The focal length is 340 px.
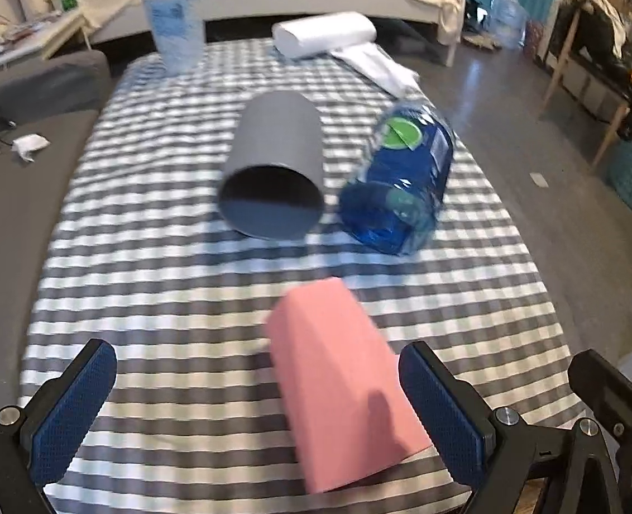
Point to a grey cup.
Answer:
(274, 166)

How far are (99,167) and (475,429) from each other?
13.37 inches

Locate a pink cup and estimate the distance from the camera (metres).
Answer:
[340, 385], 0.135 metres

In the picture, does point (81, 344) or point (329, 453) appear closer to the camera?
point (329, 453)

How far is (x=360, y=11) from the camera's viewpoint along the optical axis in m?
1.292

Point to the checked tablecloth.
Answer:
(170,265)

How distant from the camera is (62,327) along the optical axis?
183mm

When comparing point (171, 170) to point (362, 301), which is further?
point (171, 170)

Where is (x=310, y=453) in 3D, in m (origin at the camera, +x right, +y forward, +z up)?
(0.001, 0.121, -0.078)

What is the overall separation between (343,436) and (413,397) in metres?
0.037

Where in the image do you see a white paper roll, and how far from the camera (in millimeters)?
[326,32], 398 millimeters

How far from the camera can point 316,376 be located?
0.457ft

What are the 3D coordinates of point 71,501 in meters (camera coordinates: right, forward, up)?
(-0.132, 0.122, -0.147)

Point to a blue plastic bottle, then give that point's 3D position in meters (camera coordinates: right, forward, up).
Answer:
(404,183), at (0.053, 0.196, 0.042)

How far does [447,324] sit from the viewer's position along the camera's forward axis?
21.5 centimetres

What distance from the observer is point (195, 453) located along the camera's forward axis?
15.6 centimetres

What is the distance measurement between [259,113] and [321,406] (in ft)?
0.621

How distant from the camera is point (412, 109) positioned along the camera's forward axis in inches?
9.40

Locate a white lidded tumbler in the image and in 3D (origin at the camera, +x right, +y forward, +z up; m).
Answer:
[172, 15], at (-0.160, 0.313, 0.293)

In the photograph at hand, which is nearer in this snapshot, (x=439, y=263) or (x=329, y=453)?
(x=329, y=453)

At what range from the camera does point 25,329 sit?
0.385 metres

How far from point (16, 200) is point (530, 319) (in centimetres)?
82.6

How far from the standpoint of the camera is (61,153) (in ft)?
1.887
